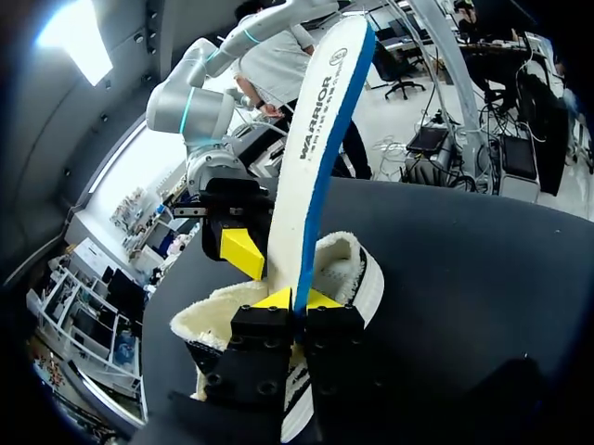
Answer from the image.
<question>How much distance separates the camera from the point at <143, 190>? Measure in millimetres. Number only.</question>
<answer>3304</answer>
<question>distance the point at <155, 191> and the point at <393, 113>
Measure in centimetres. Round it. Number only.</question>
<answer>468</answer>
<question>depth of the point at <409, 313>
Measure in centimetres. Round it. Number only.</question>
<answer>13</answer>
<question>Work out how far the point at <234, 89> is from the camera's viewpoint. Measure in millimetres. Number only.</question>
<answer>1103</answer>
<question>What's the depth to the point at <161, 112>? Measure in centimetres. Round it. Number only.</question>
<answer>24</answer>
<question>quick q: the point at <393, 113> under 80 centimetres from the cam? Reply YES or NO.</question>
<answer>NO</answer>
